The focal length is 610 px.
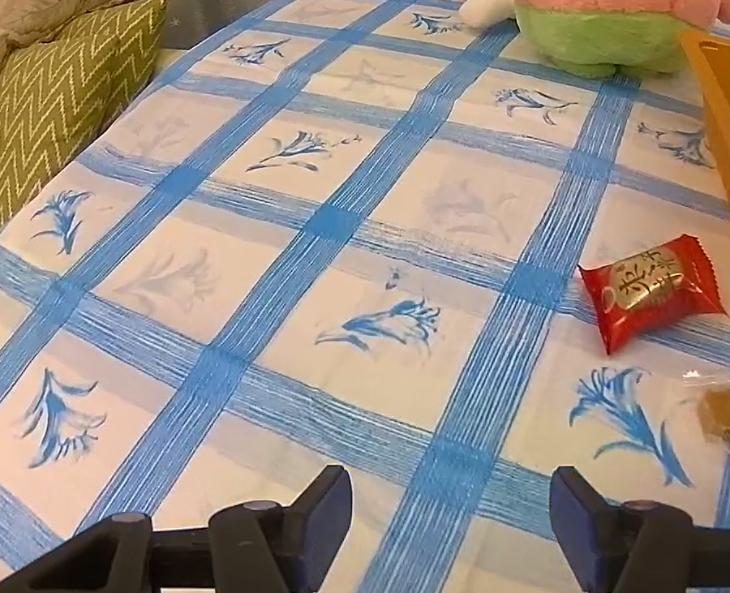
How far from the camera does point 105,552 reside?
8.5cm

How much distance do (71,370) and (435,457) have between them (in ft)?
0.614

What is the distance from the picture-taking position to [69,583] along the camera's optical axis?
0.251 feet

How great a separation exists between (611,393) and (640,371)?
0.78 inches

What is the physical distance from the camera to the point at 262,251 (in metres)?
0.326

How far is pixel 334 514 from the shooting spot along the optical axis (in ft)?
0.391

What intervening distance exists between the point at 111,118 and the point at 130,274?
0.692m

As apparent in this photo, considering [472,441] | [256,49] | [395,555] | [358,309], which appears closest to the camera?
[395,555]

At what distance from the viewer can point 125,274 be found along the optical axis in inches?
12.79

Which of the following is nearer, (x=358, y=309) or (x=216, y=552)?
(x=216, y=552)

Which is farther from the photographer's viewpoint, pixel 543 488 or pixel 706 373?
pixel 706 373

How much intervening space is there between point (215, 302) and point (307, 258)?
5.3cm

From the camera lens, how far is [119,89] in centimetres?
87.9

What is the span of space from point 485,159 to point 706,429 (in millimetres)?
212

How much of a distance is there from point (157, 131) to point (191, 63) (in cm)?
10.8

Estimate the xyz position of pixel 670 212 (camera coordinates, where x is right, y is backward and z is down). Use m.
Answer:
(0.177, -0.321, -0.051)

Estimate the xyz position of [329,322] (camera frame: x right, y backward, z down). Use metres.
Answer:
(-0.017, -0.288, 0.012)

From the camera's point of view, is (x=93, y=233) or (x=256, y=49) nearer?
(x=93, y=233)

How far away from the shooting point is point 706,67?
12.31 inches

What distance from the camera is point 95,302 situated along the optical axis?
0.312 m

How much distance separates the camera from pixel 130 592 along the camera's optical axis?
72mm

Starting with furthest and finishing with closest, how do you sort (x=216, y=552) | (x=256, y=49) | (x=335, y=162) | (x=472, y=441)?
1. (x=256, y=49)
2. (x=335, y=162)
3. (x=472, y=441)
4. (x=216, y=552)

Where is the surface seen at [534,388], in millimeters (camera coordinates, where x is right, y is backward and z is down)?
(73, -252, 40)
